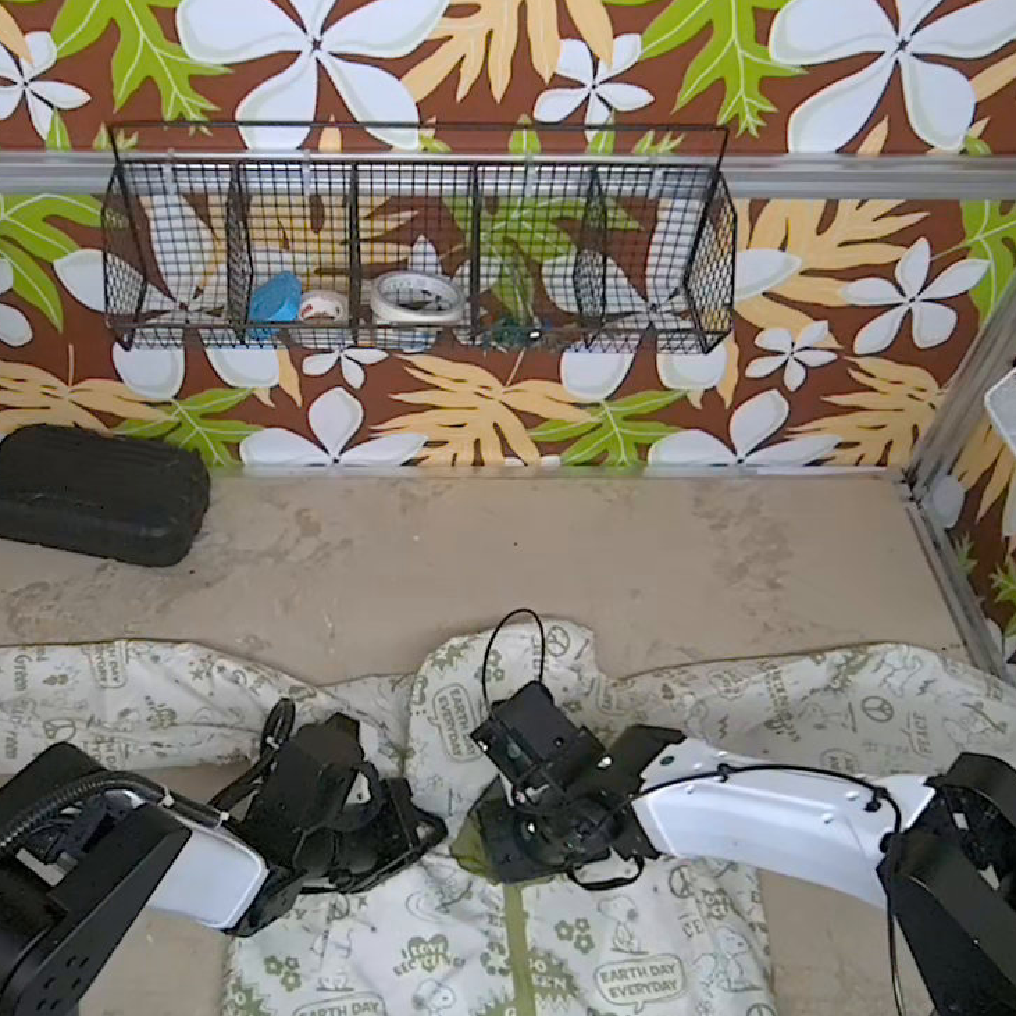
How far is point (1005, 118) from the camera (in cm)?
92.9
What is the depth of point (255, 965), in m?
0.857
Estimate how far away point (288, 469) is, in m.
1.274
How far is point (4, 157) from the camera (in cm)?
94.9
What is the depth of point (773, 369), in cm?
116.2
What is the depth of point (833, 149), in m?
0.956
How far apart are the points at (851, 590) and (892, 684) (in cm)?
12.9
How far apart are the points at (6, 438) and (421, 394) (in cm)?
49.0
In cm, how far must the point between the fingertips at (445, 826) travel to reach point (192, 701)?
27.8
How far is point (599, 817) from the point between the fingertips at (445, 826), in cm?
29.3
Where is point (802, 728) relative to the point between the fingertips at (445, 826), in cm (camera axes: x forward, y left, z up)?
7.1, -35.7, 7.9
